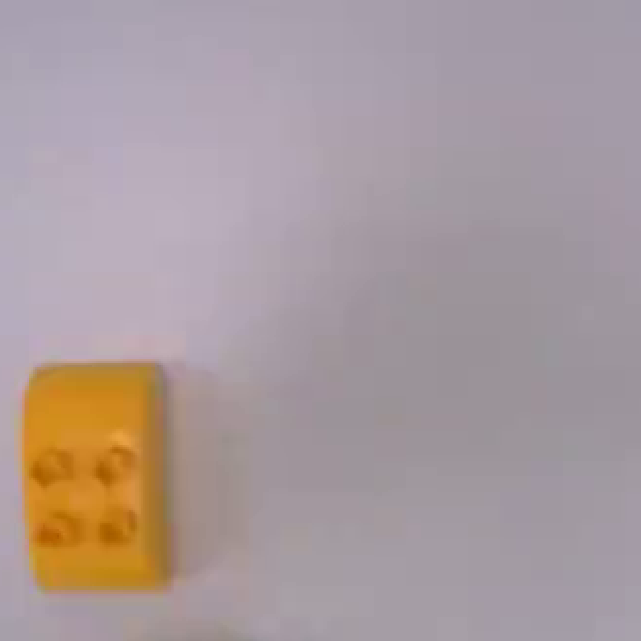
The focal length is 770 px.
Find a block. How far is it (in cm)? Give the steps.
Position in the image: (91, 443)
Opposite edges: (90, 363), (97, 588)
Apparent size = sqrt((97 - 90)^2 + (588 - 363)^2) = 225 px
Real size ≈ 5.7 cm
Distance = focal length * real size / apparent size = 770 * 5.7 / 225 = 19.5 cm
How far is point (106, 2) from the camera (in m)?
0.193
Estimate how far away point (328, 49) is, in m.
0.192
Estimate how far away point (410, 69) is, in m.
0.192
